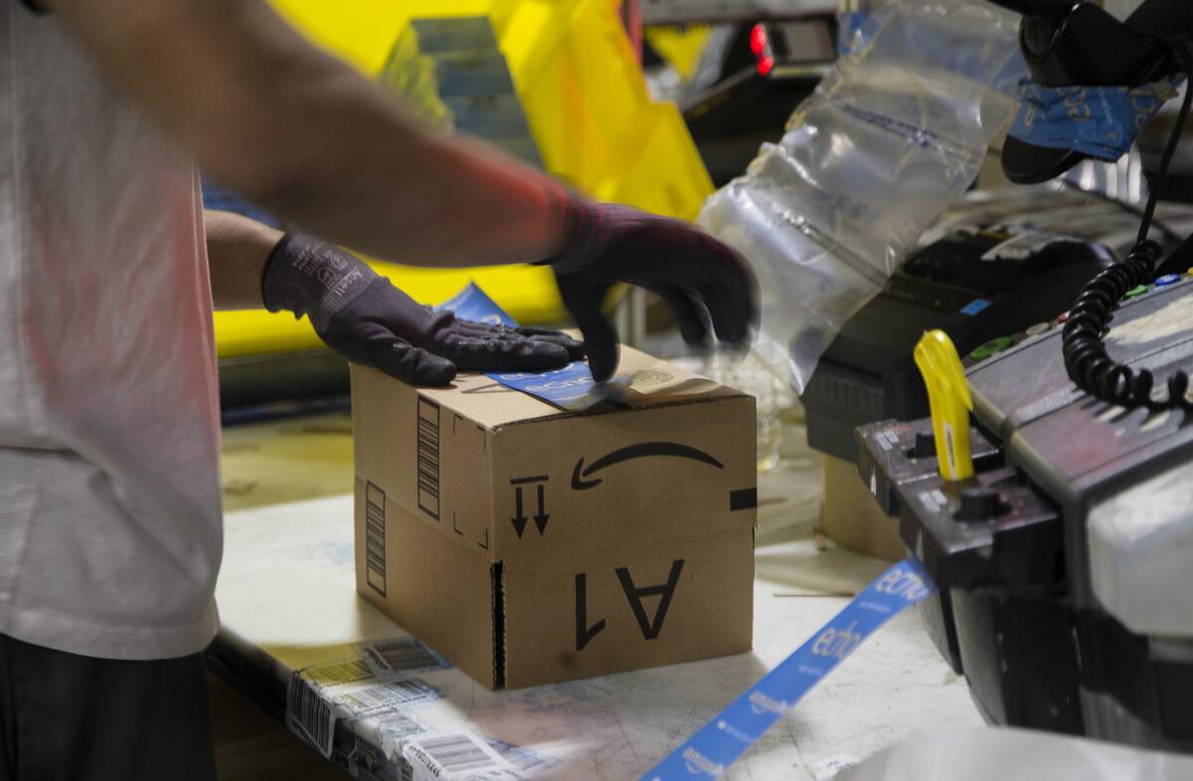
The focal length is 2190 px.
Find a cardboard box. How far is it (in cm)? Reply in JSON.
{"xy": [560, 520], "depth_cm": 147.8}
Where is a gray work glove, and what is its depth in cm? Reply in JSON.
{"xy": [395, 319], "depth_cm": 160.1}
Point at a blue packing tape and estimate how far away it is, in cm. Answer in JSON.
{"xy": [536, 382], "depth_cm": 154.9}
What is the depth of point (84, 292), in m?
1.28
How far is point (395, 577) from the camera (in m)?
1.63
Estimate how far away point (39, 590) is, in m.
1.29
